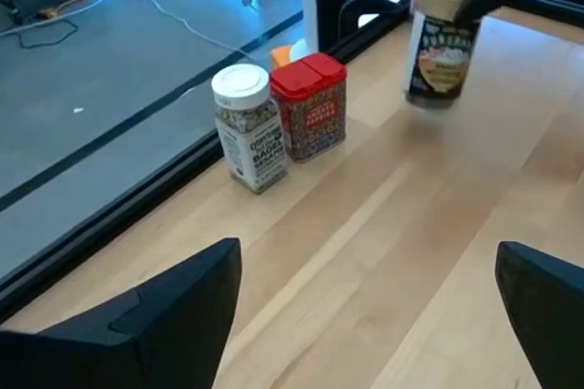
gripper pushed 50 cm where it points... still short of the white-lidded jar near (x=248, y=119)?
a. Yes
b. No
b. No
how far left or right do the fingers have to go to be in line with the red-lidded spice container near (x=307, y=83)
a. right 2.3 cm
b. left 2.3 cm
b. left 2.3 cm
15 cm forward along the gripper axis — would that still leave it short of the red-lidded spice container near (x=307, y=83)?
a. Yes
b. No
a. Yes
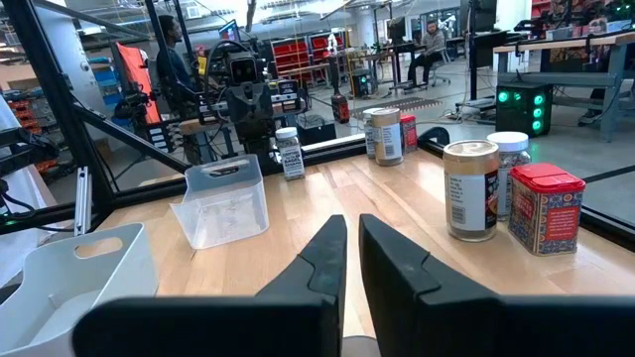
gripper pushed 13 cm where it points... still short of the white lid near (x=512, y=140)?
a. No
b. Yes
b. Yes
how far left or right do the fingers have to go to be in line with the white lid near (x=512, y=140)
a. right 22.3 cm
b. left 22.3 cm
a. right 22.3 cm
